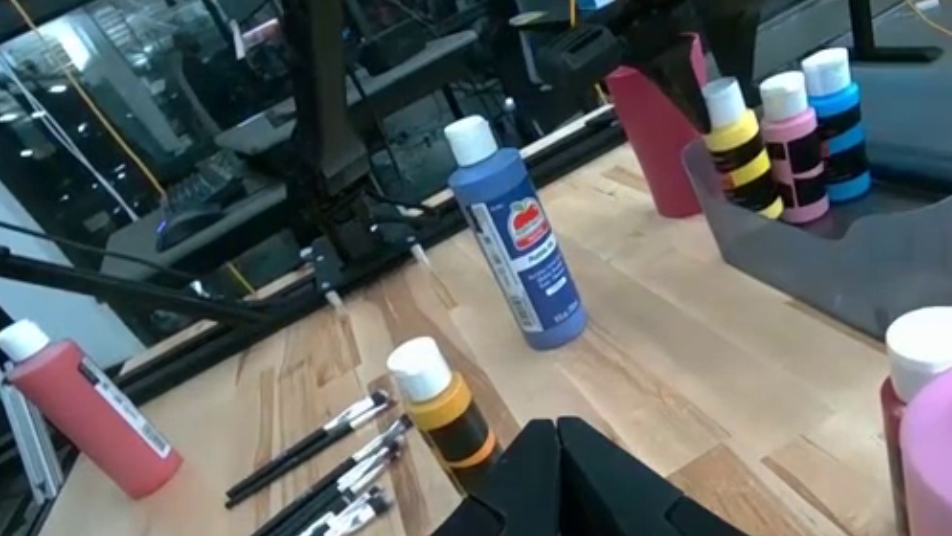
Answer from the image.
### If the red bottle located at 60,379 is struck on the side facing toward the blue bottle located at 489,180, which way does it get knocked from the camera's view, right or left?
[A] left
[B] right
A

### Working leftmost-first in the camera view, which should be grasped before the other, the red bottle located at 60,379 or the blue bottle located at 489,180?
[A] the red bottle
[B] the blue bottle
A

